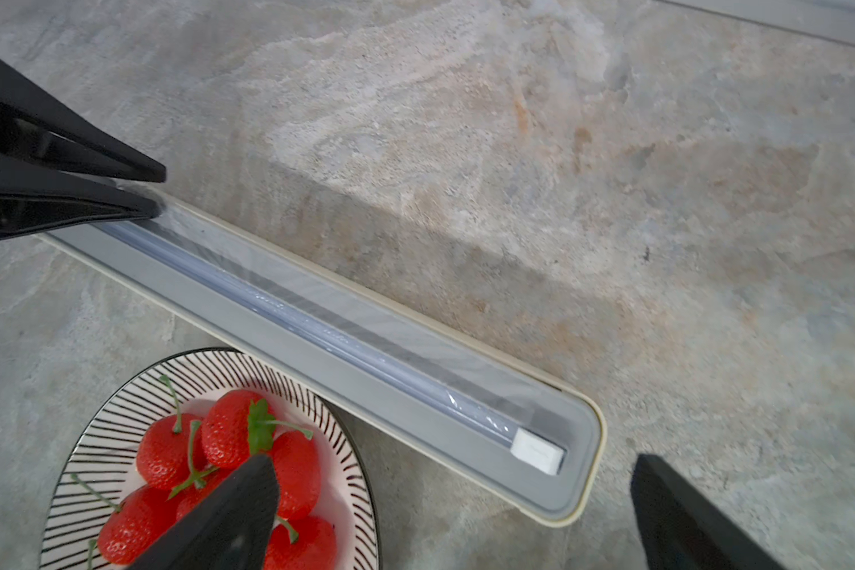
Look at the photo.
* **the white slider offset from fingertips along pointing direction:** 5 cm
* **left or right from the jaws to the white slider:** right
